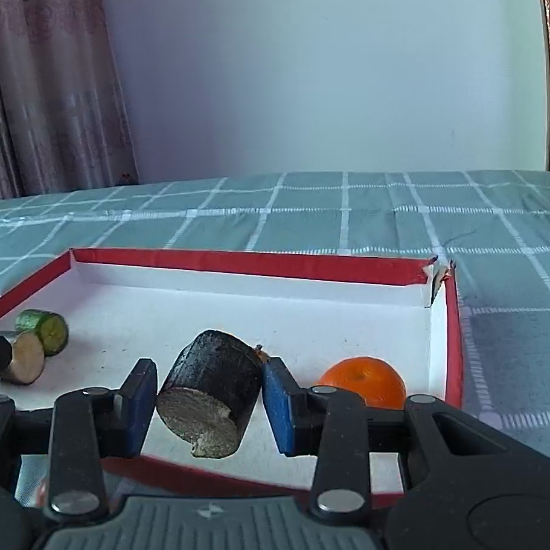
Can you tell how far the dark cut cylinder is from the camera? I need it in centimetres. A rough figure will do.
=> Looks like 13 cm.
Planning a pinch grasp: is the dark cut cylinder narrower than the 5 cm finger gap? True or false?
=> true
